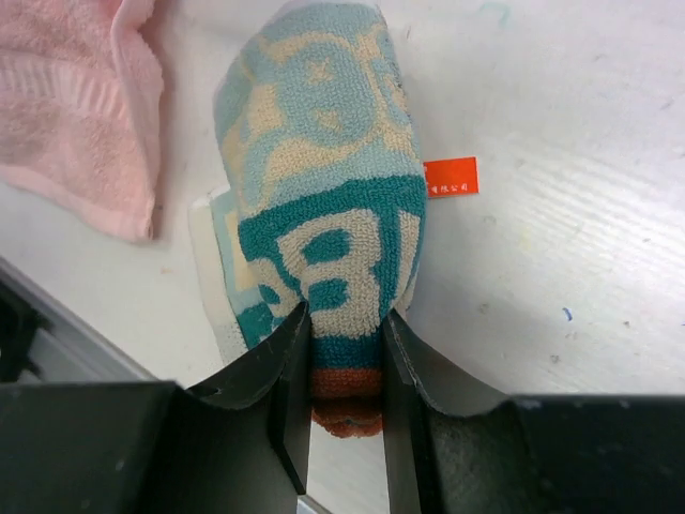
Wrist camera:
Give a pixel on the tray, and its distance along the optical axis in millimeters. I can't see the tray here.
